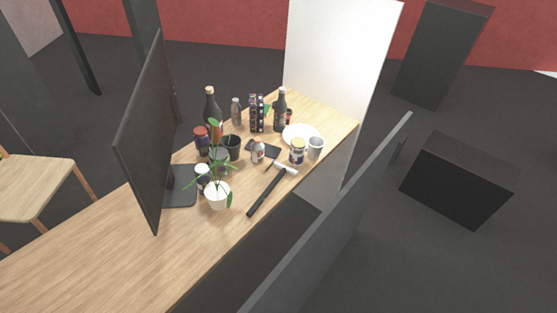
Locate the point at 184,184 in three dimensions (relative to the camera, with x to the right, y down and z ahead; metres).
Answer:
(-0.371, 0.111, 1.142)

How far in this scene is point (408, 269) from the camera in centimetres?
189.0

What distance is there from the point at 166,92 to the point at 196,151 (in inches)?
11.78

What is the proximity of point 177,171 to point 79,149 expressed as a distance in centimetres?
178.3

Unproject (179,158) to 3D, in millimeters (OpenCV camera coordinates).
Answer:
(-428, 9, 1252)

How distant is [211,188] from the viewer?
1049mm

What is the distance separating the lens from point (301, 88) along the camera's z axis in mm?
1646

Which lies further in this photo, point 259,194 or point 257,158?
point 257,158

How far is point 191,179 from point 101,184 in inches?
56.93

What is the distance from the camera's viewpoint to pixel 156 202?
866mm

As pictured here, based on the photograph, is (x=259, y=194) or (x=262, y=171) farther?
(x=262, y=171)

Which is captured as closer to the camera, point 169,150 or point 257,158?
point 169,150

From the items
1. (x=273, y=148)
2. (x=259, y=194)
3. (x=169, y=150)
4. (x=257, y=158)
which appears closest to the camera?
(x=169, y=150)

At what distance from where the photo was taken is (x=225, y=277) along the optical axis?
70.03 inches

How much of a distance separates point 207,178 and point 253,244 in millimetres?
1024

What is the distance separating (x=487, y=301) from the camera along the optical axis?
5.830 feet

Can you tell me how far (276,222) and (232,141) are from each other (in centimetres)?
98.8

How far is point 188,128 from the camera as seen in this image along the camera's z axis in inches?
107.28

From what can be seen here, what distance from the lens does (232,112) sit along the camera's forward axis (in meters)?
1.368

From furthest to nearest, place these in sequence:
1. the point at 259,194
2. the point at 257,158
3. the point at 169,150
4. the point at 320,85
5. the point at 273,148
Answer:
the point at 320,85, the point at 273,148, the point at 257,158, the point at 259,194, the point at 169,150

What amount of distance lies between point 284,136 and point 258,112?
6.75 inches

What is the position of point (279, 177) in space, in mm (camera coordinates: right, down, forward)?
(4, 87, 1181)

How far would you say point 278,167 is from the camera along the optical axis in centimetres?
123.0
